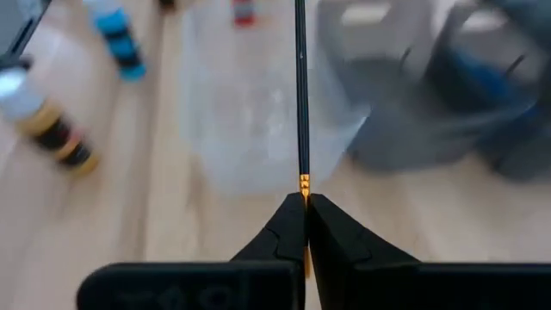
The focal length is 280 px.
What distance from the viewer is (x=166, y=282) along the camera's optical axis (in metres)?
0.035

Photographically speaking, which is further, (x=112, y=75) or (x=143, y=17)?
(x=143, y=17)

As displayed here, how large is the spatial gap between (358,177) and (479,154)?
13.6 centimetres

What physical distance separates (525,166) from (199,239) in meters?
0.311

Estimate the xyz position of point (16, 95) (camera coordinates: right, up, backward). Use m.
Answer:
(-0.185, 0.044, -0.196)

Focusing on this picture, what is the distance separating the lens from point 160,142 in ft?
1.015

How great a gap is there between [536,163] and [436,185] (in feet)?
0.283

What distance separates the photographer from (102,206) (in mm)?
266

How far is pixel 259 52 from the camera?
397 mm

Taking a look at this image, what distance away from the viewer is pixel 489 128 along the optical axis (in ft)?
0.855

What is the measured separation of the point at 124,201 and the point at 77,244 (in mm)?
50

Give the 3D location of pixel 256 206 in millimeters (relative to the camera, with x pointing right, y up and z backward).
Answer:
(-20, -47, -267)

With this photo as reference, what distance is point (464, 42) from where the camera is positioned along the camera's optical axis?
349 millimetres

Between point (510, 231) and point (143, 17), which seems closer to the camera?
point (510, 231)

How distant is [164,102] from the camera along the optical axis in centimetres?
34.0

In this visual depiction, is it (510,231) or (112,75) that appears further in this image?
(112,75)

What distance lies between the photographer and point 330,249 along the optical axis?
0.238ft
